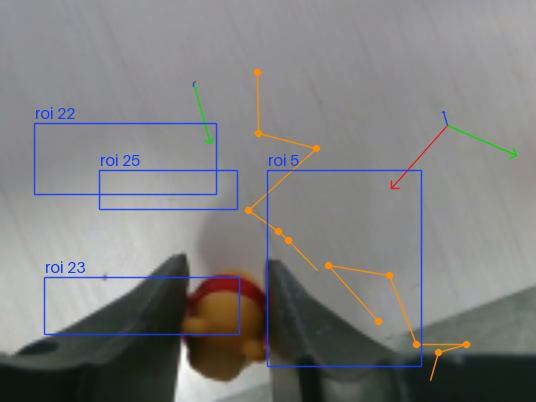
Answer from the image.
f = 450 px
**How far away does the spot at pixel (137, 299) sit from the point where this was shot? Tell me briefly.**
Its depth is about 10 cm.

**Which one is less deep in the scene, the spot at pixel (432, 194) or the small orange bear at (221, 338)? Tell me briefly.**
The closer one is the small orange bear at (221, 338).

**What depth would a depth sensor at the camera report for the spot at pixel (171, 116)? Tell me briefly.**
Its depth is about 16 cm.

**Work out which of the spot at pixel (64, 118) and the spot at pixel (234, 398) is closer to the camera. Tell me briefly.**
The spot at pixel (64, 118) is closest.

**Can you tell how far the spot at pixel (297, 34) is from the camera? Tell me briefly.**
It's about 16 cm away.

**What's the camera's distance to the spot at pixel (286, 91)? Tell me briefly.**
I'd say 16 cm.

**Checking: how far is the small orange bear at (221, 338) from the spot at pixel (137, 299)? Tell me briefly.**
~3 cm

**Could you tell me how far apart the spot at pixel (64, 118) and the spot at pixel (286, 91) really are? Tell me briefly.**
About 8 cm.

